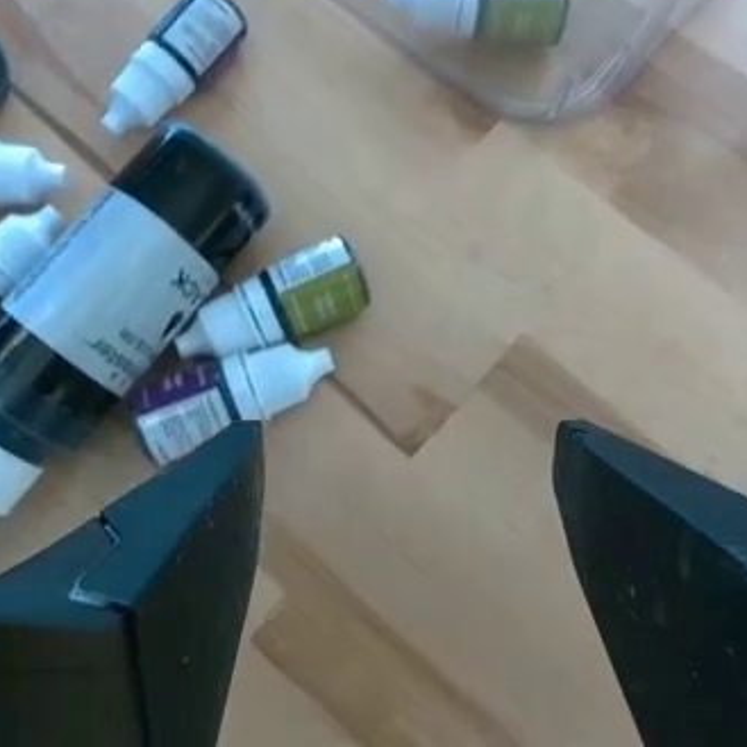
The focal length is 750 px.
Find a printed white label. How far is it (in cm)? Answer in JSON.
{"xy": [185, 425], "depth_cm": 16.8}
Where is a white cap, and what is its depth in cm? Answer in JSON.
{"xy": [155, 85], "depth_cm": 19.7}
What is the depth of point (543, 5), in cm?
19.4
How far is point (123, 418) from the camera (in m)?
0.186
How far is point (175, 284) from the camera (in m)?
0.168
